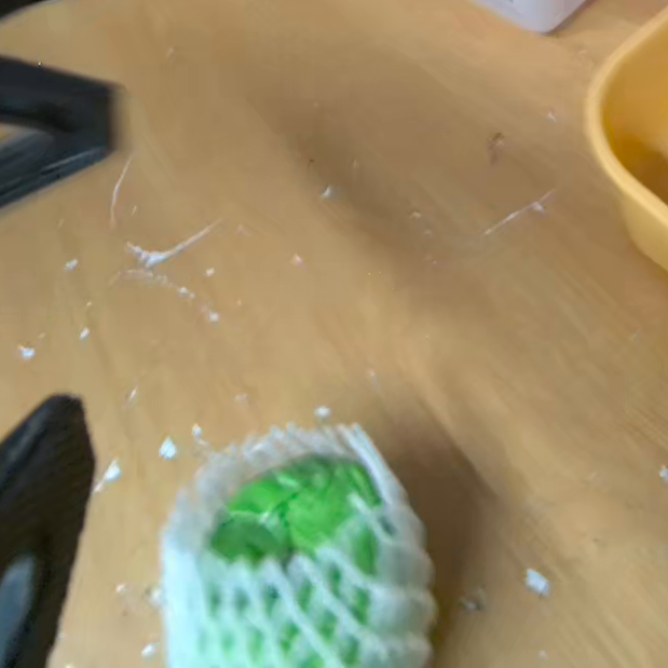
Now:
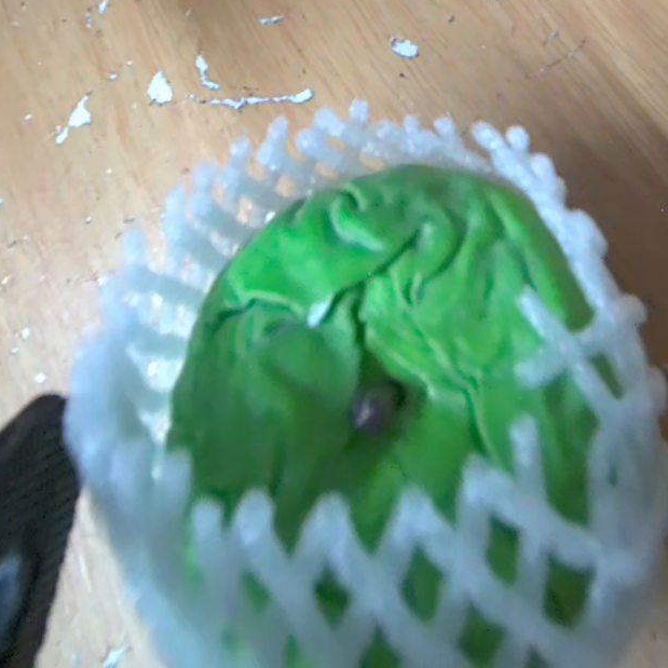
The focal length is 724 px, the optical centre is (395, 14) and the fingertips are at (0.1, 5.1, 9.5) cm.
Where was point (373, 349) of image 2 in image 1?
[289, 532]
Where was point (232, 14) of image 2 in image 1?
[218, 395]
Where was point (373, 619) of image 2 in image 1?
[285, 608]
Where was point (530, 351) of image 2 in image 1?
[353, 517]
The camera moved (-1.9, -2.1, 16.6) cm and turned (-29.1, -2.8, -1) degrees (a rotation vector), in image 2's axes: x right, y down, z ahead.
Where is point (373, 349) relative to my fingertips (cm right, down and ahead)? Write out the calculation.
Match in image 1: (289, 532)
Lens distortion: small, but non-square pixels can throw off triangulation
Estimated depth ≈ 9.2 cm
Right of the camera ≈ -0.3 cm
Down from the camera ≈ 4.0 cm
Offset = (right, down, depth) - fingertips = (-0.3, 4.0, 9.2) - (0.1, 5.1, 9.5) = (-0.4, -1.1, -0.3) cm
Would closing now pinch that exact spot? maybe
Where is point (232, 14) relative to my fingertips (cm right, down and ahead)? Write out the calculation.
Match in image 1: (218, 395)
Lens distortion: small, but non-square pixels can throw off triangulation
Estimated depth ≈ 19.8 cm
Right of the camera = (x - centre x) * depth / focal length = (232 - 395) * 19.8 / 724 = -4.5 cm
Down from the camera = (y - centre y) * depth / focal length = (14 - 14) * 19.8 / 724 = 0.0 cm
Offset = (right, down, depth) - fingertips = (-4.5, 0.0, 19.8) - (0.1, 5.1, 9.5) = (-4.6, -5.1, 10.3) cm
Would closing now pinch that exact spot? no
